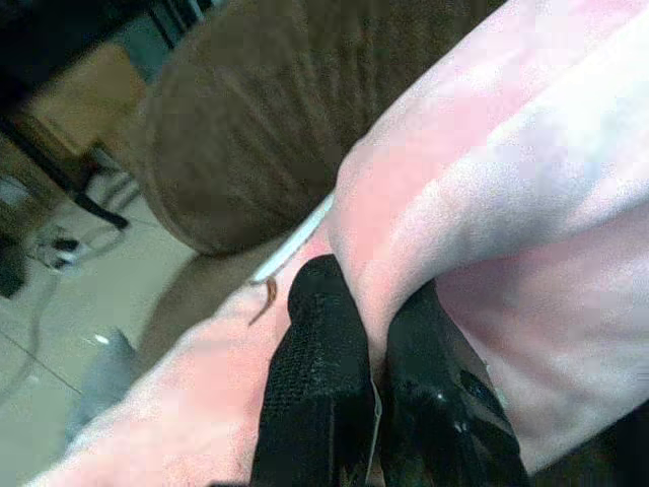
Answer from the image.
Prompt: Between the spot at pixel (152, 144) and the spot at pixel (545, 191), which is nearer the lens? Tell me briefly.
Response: The spot at pixel (545, 191) is closer.

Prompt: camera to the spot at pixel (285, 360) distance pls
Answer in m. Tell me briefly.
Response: Its depth is about 0.063m.

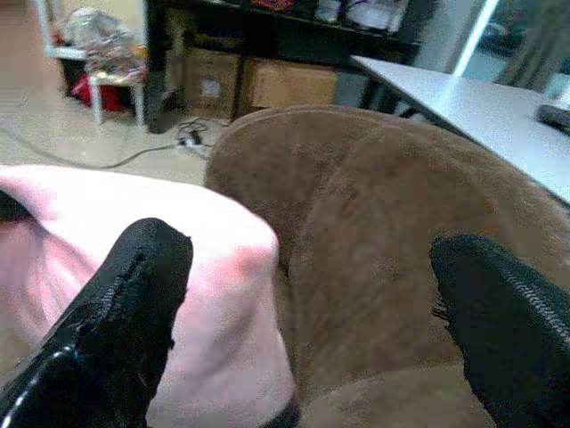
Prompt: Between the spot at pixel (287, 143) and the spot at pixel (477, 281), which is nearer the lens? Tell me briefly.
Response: The spot at pixel (477, 281) is closer.

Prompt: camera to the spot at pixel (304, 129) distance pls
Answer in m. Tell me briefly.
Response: Its depth is about 0.685m.

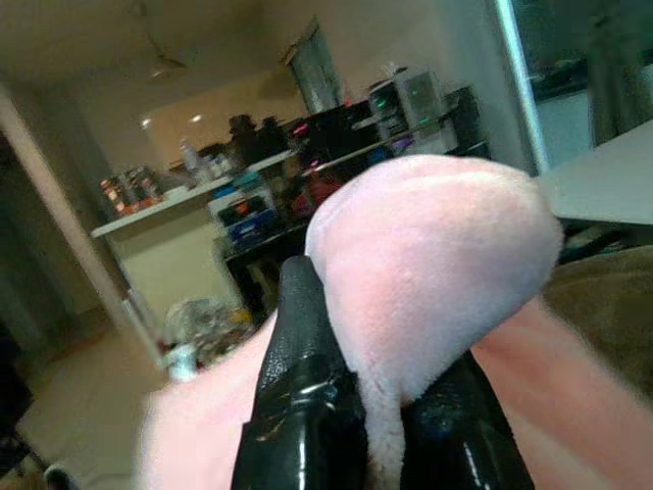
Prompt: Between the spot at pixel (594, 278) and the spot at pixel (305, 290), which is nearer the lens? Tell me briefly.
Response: The spot at pixel (305, 290) is closer.

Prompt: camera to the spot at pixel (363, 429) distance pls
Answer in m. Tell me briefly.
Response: Its depth is about 0.058m.

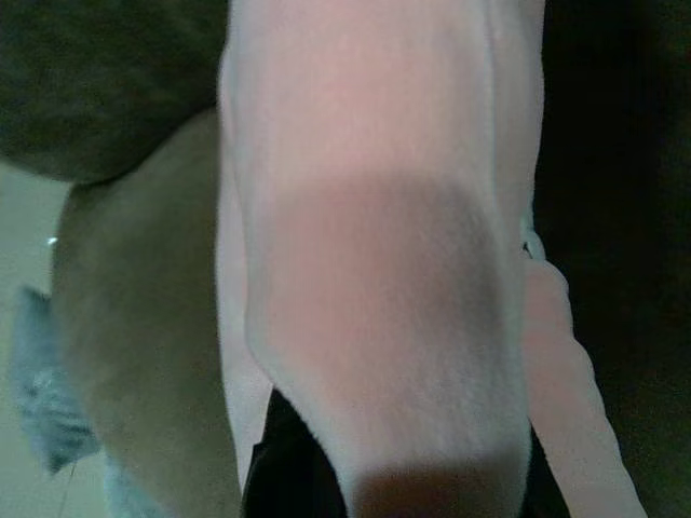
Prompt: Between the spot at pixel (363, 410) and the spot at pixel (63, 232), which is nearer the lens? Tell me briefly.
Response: The spot at pixel (363, 410) is closer.

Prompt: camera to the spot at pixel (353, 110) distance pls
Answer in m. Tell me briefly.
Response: Its depth is about 0.059m.

